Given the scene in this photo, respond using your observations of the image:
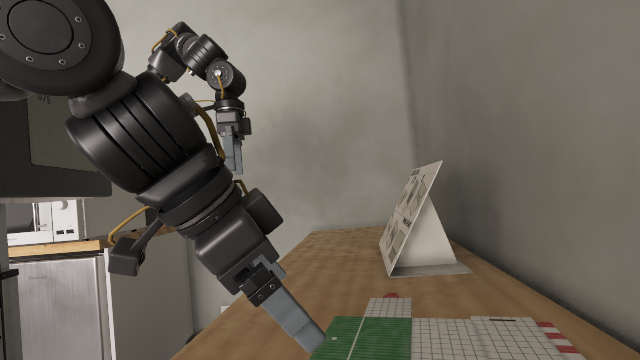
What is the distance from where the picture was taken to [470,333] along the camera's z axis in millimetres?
439

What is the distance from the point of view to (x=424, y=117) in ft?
4.741

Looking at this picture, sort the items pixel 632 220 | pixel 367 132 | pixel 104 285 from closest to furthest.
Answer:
pixel 632 220 → pixel 104 285 → pixel 367 132

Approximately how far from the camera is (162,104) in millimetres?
220

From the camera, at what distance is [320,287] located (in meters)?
0.721

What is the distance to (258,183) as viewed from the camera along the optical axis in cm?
183.4

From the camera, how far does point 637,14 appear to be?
0.343 meters

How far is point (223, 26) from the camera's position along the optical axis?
1884mm

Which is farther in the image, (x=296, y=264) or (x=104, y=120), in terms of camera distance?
(x=296, y=264)

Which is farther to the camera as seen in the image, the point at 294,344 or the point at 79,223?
the point at 79,223

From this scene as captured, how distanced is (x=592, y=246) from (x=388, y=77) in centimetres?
146.1

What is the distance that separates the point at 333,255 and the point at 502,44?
0.752 meters

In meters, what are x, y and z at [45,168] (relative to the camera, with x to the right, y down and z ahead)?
(-0.550, -0.023, 0.626)

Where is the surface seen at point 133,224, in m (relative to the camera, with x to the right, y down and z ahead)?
(-0.901, 0.215, 1.507)

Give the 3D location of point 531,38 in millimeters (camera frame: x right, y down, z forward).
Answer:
(369, -247, 545)

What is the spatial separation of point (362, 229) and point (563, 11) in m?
1.278

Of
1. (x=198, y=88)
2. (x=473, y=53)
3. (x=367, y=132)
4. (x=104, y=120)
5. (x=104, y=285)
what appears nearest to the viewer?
(x=104, y=120)

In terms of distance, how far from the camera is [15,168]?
0.555m

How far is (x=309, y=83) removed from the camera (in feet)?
5.926

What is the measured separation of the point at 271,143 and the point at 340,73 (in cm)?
56.5

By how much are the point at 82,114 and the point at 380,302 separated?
21.33 inches

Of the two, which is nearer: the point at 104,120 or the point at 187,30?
the point at 104,120

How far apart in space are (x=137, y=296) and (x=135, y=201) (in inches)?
17.65
